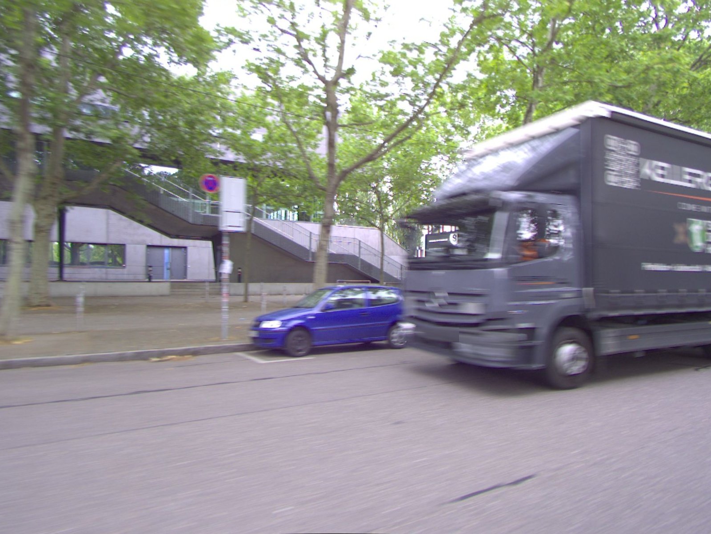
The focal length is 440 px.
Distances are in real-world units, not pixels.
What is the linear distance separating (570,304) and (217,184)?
375 inches

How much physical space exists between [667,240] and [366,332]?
555cm

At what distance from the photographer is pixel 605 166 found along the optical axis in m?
6.52

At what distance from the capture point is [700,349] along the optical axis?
915cm

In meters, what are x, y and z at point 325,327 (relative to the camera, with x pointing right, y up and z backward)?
(-0.64, -1.19, -8.99)

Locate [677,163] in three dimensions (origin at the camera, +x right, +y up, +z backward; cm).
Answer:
(517, 159, -727)

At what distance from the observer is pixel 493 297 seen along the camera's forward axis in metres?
6.12

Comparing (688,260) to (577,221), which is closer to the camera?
(577,221)

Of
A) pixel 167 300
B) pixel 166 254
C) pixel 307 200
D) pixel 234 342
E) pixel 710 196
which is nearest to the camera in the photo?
pixel 710 196

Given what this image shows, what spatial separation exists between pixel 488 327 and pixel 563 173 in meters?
2.33

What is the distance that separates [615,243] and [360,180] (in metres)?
18.3

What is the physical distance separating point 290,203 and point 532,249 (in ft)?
57.6

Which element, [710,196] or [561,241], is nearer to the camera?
[561,241]

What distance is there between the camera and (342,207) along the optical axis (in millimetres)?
21732

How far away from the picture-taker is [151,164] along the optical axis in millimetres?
16892

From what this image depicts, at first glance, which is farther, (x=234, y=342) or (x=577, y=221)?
(x=234, y=342)

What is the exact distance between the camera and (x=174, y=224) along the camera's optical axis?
26448mm

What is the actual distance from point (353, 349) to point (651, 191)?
5820mm

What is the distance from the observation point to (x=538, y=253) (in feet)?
19.4

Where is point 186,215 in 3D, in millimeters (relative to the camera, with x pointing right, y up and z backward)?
(-9161, 2679, -23279)

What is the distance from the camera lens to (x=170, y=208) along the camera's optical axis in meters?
22.9

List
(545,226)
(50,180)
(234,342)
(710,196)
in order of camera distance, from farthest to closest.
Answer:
(50,180)
(234,342)
(710,196)
(545,226)

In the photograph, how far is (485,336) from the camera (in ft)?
20.7
